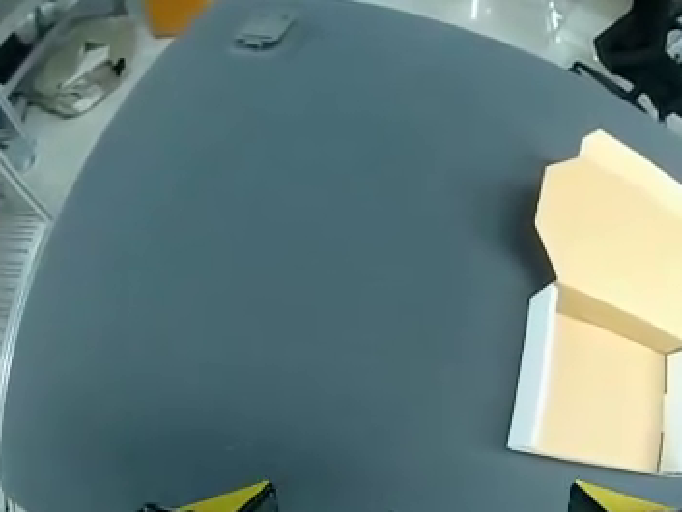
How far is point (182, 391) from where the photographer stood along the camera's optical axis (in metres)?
0.294

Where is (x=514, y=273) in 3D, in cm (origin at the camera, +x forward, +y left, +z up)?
(36.0, -16.3, -1.3)

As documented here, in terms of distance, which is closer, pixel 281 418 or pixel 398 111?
pixel 281 418

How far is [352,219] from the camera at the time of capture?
1.208 feet

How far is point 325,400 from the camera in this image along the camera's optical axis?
0.299 meters

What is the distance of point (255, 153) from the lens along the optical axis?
392 mm

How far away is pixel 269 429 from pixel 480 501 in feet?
0.593

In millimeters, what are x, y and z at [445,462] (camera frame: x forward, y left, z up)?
(283, -80, -162)

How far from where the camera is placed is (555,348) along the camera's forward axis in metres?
0.330

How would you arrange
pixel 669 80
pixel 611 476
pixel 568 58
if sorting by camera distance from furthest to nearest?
pixel 568 58 → pixel 669 80 → pixel 611 476

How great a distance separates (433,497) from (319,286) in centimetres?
19.5

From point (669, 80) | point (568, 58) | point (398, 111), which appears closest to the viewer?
point (398, 111)

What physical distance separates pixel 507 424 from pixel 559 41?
2367 millimetres

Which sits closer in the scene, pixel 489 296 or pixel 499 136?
pixel 489 296

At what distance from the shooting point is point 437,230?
37.1 centimetres

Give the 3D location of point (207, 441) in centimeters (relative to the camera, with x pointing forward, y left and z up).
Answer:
(27.9, 10.8, -13.5)

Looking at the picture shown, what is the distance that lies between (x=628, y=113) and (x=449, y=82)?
32.4cm

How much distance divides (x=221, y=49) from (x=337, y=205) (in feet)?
0.951

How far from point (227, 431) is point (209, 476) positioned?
3.8 centimetres

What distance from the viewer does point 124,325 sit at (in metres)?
0.312

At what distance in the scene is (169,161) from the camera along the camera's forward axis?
383mm

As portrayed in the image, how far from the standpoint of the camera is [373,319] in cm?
33.0

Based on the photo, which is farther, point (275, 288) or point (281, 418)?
point (275, 288)
